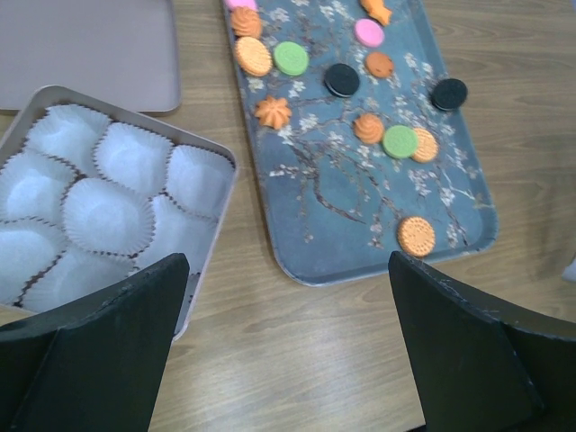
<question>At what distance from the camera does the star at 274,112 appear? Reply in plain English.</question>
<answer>The range from the camera to the star at 274,112 is 40.4 centimetres.</answer>
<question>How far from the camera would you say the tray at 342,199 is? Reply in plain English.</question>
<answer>In this image, the depth of the tray at 342,199 is roughly 41.3 centimetres.</answer>
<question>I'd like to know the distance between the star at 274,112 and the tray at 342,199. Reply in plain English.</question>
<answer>The 3D distance between the star at 274,112 and the tray at 342,199 comes to 12.7 centimetres.</answer>
